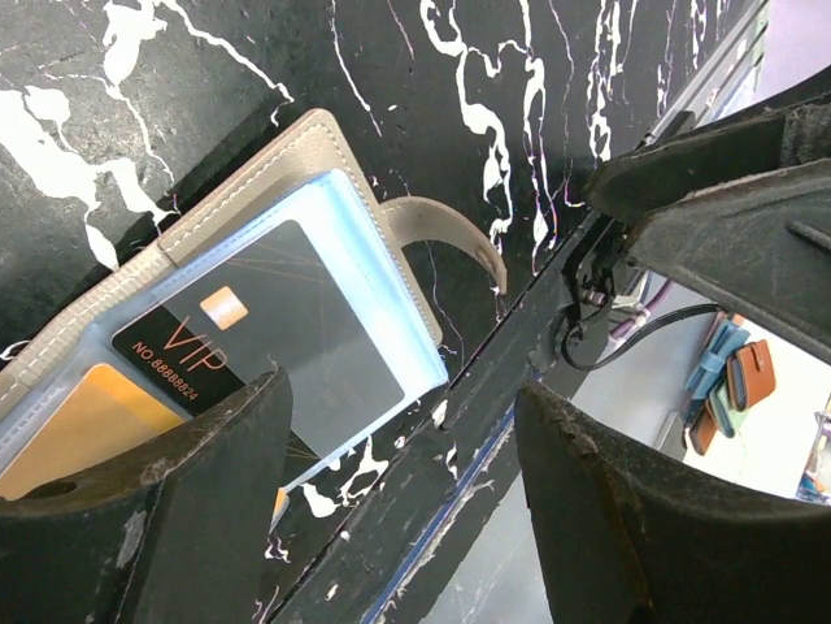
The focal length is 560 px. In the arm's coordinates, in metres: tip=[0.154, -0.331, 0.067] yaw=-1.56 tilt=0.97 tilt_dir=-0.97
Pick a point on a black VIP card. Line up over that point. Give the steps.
Black VIP card: at (261, 317)
Spot straight below the gripper: (319, 351)
Gap right in the image ≈ -0.016 m
Gap up in the image ≈ 0.015 m
Image right, in the arm's axes = (cos(yaw), sin(yaw)) = (cos(-1.56), sin(-1.56)) = (0.011, -1.000)
Image up, in the arm's axes = (-sin(yaw), cos(yaw)) = (1.000, 0.011)
Move = gap right × image right + gap up × image up = -0.016 × (0.011, -1.000) + 0.015 × (1.000, 0.011) = (0.015, 0.016) m
Goal = tip + move = (0.154, -0.331) + (0.015, 0.016) = (0.169, -0.315) m
Distance to move = √(0.015² + 0.016²) = 0.022 m
Lined up before the move (within 0.02 m)? 0.022 ≥ 0.02, so no
